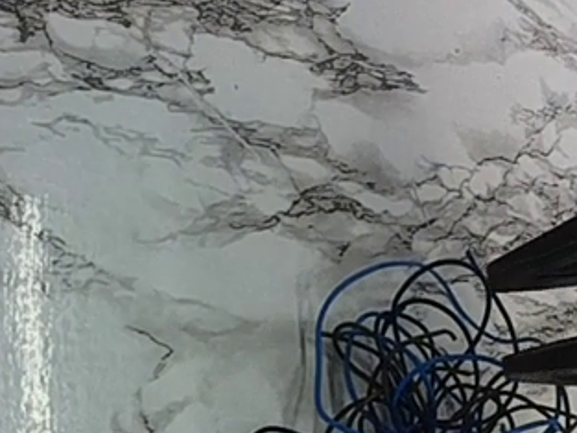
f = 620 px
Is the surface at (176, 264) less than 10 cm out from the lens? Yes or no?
no
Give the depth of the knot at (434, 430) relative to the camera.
21.4 cm
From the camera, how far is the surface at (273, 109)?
25.0 cm
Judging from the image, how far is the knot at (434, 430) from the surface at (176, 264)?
11.0 cm
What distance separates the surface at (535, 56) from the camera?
40.1 cm
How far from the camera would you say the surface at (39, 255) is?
17.8 cm
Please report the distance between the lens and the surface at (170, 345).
18.9 cm
